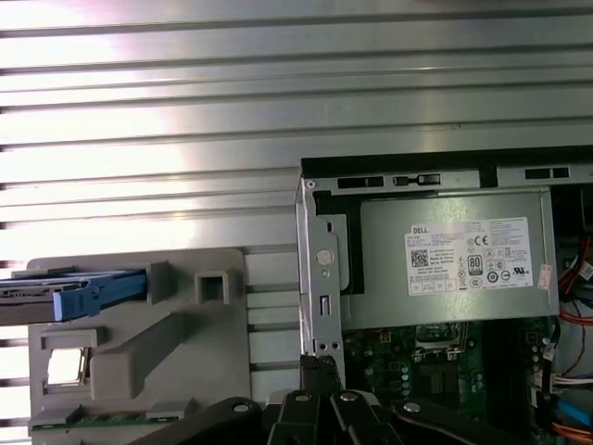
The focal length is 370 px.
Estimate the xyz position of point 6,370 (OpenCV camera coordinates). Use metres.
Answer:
(-0.293, 0.145, 0.366)

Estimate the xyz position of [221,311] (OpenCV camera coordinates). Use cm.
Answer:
(-7.5, 8.5, 36.7)

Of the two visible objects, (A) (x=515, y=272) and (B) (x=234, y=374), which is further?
(B) (x=234, y=374)

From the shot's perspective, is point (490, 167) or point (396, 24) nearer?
point (490, 167)

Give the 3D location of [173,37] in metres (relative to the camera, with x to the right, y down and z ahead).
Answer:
(-0.128, -0.197, 0.379)

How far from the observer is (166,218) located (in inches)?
14.75

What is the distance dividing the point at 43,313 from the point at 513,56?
481 mm

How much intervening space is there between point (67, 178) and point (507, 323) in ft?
1.537

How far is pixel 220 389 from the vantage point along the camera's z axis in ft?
1.192

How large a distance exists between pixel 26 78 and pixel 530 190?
470 millimetres

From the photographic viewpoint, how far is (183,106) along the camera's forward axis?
1.241ft

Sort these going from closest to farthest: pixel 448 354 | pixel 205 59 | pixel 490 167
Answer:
pixel 490 167 < pixel 448 354 < pixel 205 59

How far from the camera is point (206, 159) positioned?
37.7 cm

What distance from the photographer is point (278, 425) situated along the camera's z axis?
9.0 centimetres

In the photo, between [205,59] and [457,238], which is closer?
[457,238]

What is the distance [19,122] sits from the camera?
375 mm

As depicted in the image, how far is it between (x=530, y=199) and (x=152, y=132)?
0.341 metres

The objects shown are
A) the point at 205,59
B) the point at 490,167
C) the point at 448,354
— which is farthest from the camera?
the point at 205,59

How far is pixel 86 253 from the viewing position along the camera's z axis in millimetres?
371

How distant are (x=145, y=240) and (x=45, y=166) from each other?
0.130m

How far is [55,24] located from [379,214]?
0.396 metres

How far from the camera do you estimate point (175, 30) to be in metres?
0.380

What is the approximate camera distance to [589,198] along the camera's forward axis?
309mm
